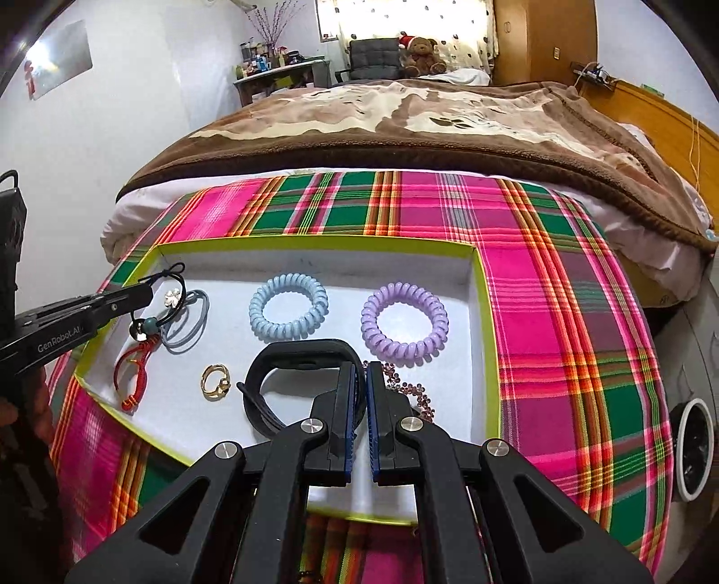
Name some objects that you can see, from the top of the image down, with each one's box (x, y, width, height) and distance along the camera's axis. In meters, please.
1. brown blanket: [118, 80, 598, 172]; 0.651 m
2. black hair tie: [129, 261, 58, 80]; 0.166 m
3. light blue spiral hair tie: [249, 273, 79, 68]; 0.168 m
4. purple spiral hair tie: [361, 282, 88, 79]; 0.152 m
5. red string bracelet: [113, 335, 47, 77]; 0.167 m
6. beaded bracelet: [363, 360, 73, 63]; 0.129 m
7. gold ring: [200, 364, 31, 35]; 0.147 m

